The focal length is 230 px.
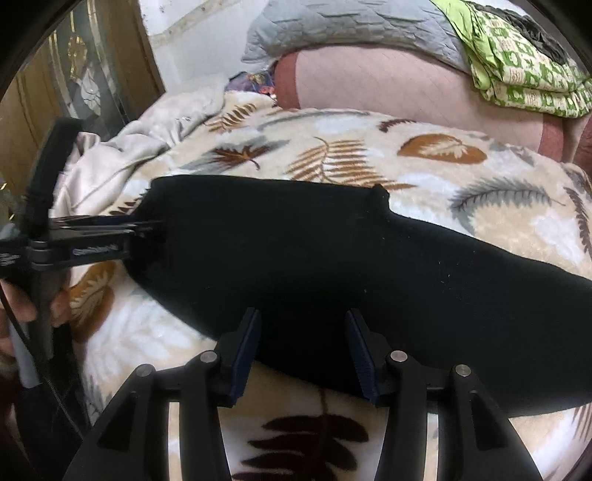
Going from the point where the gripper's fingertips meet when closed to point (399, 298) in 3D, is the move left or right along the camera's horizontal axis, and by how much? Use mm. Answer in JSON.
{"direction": "right", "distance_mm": 57}

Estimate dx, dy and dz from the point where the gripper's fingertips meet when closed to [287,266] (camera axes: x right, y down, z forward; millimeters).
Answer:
(-11, -29, 21)

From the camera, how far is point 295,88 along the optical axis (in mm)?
475

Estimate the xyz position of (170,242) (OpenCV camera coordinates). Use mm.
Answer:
(-122, -12, 186)

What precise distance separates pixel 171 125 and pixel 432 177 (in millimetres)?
575

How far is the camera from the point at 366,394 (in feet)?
0.238

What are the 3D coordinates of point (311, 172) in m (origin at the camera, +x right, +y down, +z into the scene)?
(0.011, -0.097, 0.257)

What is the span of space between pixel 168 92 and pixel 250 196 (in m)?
0.828

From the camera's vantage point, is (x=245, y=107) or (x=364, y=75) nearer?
(x=364, y=75)

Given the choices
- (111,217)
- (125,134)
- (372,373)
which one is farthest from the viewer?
(125,134)

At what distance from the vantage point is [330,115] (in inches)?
15.35

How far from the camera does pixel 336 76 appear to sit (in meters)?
0.412

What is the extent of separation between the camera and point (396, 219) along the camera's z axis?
15.3cm

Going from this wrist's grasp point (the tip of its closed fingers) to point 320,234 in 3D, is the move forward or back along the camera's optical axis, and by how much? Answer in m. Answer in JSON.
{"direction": "forward", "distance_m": 0.029}

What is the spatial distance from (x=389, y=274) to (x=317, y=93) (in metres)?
0.525

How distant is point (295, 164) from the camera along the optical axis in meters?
0.278

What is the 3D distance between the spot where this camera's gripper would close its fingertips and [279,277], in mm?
32

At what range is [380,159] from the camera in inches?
10.11

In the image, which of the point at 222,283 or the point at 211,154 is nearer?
the point at 222,283

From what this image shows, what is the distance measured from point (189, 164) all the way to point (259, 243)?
252 mm

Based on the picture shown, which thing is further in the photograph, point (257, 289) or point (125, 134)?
point (125, 134)

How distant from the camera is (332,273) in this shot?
0.142 metres

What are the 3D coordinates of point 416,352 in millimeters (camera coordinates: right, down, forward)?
(64, 54, 107)

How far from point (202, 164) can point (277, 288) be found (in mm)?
271

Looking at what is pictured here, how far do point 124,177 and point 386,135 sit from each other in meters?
0.444

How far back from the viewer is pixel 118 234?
0.126 meters

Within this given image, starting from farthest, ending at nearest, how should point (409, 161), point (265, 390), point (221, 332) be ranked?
point (409, 161) → point (221, 332) → point (265, 390)
